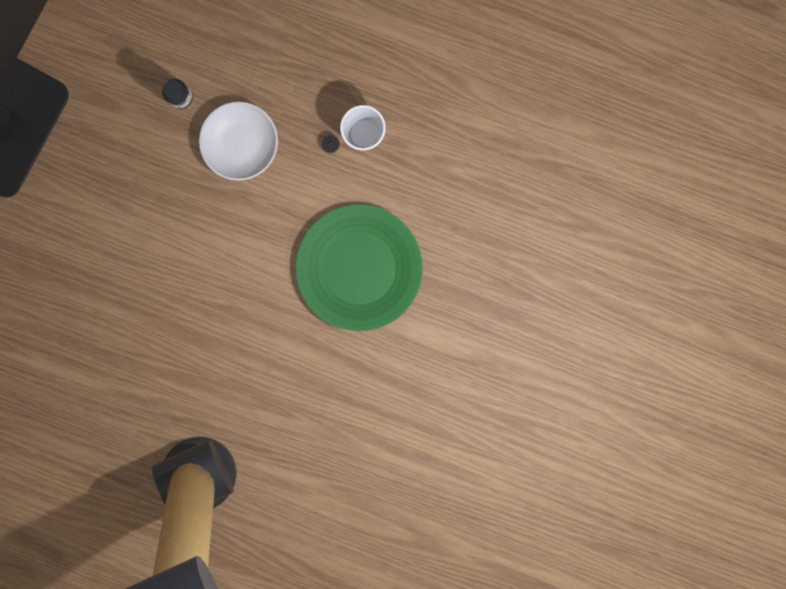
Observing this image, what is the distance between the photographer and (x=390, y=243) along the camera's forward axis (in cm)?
281.9

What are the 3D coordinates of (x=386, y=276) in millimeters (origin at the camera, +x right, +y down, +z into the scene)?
(-10, -31, 2820)

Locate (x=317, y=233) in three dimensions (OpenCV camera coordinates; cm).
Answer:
(-12.8, -10.3, 280.8)

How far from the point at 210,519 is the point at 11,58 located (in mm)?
821

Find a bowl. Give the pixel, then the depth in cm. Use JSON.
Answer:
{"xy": [238, 141], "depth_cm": 282.2}

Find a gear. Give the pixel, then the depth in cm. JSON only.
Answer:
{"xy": [330, 140], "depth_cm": 280.7}

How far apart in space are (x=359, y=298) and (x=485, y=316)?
216 millimetres

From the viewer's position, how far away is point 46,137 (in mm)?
2817

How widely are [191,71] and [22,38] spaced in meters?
0.293

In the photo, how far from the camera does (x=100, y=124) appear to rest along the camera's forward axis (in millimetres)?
2827

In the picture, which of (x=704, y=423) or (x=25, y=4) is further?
(x=704, y=423)

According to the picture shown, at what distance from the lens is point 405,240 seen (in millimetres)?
2808

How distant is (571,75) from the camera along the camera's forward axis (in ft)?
9.270

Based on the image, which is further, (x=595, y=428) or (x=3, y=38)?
(x=595, y=428)

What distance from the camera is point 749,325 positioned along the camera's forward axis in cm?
282.3

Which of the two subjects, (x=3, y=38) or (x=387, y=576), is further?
(x=387, y=576)

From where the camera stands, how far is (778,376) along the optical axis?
9.260 ft

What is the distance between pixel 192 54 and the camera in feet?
9.274

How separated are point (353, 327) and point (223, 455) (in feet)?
0.999
